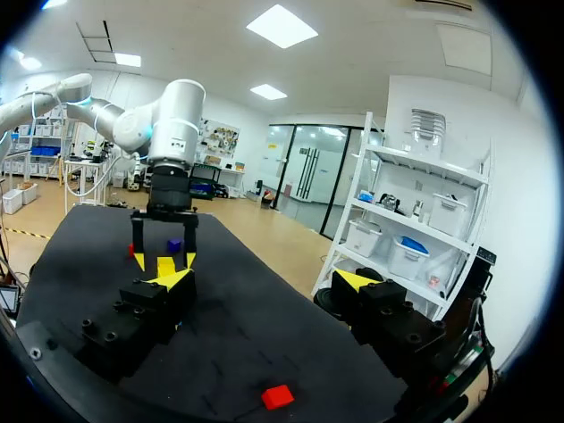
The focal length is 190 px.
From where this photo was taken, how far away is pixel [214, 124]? 155.9 inches
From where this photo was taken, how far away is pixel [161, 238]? 20.1 inches
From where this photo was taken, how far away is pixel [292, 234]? 127.4 inches
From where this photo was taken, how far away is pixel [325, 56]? 65.4 inches
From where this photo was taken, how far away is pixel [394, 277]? 44.6 inches
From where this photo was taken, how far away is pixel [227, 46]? 69.5 inches
